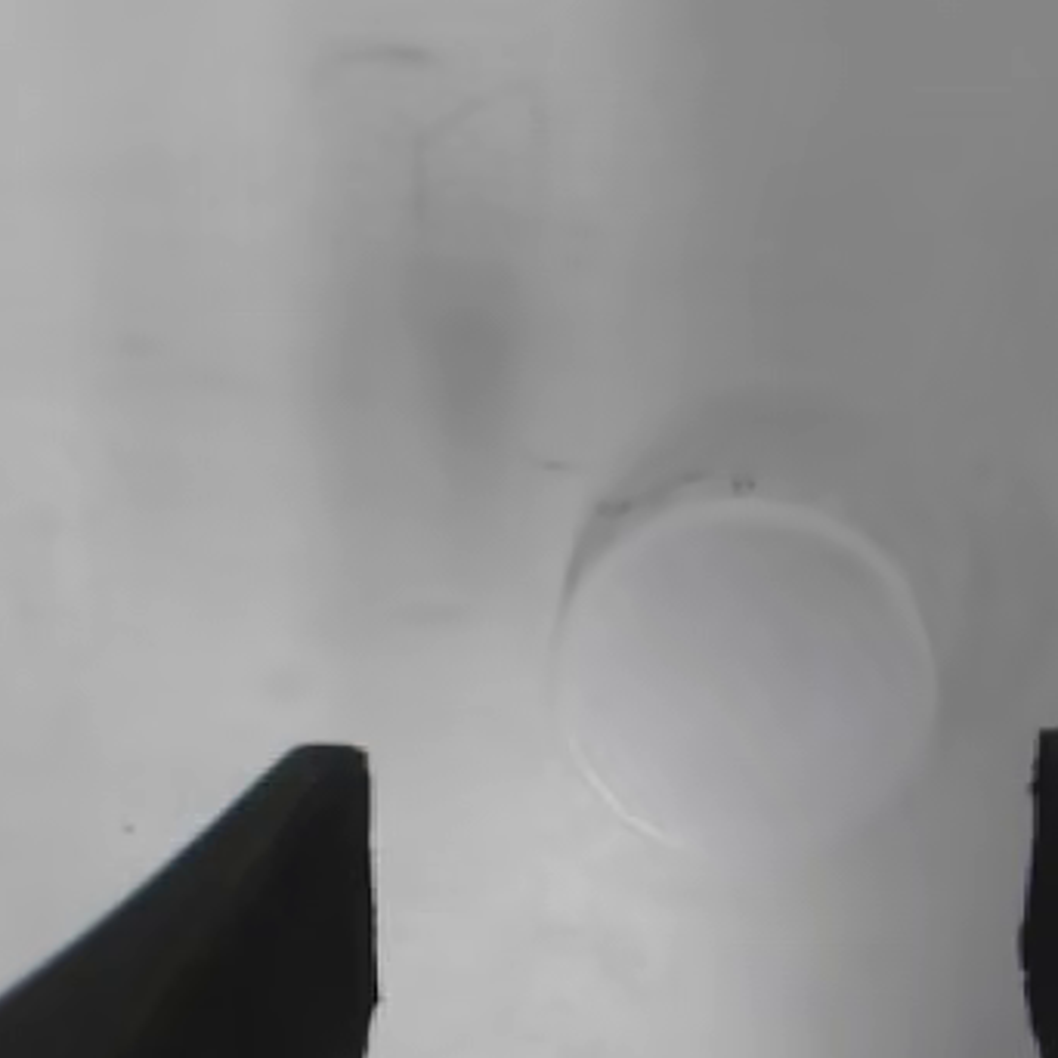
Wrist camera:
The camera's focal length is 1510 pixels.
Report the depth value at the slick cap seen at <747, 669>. 15.9 cm
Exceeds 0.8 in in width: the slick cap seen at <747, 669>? yes
